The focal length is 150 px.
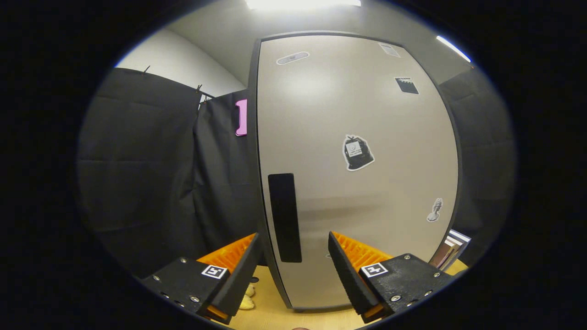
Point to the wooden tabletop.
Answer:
(275, 311)

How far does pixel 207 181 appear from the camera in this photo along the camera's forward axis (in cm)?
95.8

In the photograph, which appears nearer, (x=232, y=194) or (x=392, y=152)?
(x=392, y=152)

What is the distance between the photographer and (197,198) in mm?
861

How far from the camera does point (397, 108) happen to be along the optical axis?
18.0 cm

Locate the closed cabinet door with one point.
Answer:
(357,183)

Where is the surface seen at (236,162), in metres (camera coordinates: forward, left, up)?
(1.013, 0.436, 0.070)

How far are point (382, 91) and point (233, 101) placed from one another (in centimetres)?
126.8

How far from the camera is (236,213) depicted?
0.948 metres

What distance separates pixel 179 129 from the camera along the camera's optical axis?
788 millimetres

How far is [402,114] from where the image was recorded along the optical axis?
18.0 cm

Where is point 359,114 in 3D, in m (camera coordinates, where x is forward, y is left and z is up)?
(0.188, -0.088, 0.092)

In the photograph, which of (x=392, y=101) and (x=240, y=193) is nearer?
(x=392, y=101)

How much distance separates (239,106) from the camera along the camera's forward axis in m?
1.089

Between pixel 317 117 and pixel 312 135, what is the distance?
0.032 m

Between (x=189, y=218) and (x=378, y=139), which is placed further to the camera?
(x=189, y=218)

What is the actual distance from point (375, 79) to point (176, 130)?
3.788 ft

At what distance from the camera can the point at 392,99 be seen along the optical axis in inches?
7.12

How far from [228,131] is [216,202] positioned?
62.9 centimetres
